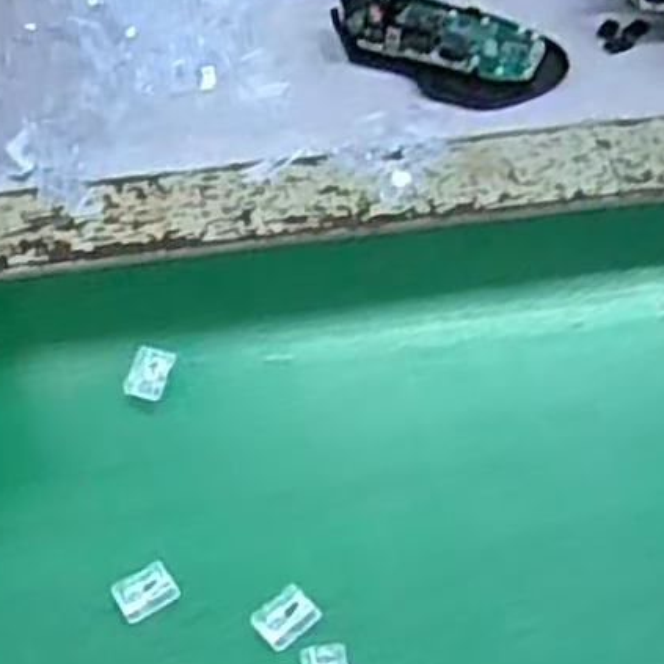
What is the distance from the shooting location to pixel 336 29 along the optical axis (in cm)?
55.1

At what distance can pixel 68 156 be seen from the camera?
1.609 ft

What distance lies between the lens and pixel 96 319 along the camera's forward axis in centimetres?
44.1

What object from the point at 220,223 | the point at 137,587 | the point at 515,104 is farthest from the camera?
the point at 515,104

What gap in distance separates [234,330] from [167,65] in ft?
0.540

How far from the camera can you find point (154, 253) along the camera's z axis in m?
0.462

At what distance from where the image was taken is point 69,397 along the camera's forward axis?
0.421m

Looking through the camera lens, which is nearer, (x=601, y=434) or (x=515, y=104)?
(x=601, y=434)

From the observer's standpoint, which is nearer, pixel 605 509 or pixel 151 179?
pixel 605 509

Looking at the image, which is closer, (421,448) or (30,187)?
(421,448)

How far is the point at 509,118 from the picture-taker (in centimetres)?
51.9

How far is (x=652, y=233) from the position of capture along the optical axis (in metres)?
0.487

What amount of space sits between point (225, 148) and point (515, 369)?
171mm

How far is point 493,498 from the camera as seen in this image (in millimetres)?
412

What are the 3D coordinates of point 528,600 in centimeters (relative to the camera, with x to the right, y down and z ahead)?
(7.1, 9.8, 39.3)

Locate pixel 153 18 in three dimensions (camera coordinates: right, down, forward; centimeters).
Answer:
(-9.1, -16.0, 55.0)

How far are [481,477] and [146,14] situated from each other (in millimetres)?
298

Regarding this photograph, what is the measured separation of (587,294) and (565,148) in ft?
0.275

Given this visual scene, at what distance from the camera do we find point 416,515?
404 millimetres

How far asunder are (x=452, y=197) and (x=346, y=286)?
7.1 cm

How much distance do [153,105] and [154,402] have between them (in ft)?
0.549

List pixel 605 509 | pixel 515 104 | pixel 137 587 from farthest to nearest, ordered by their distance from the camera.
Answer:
pixel 515 104 → pixel 605 509 → pixel 137 587

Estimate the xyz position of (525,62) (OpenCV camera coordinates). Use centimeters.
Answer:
(9.3, -13.1, 53.8)
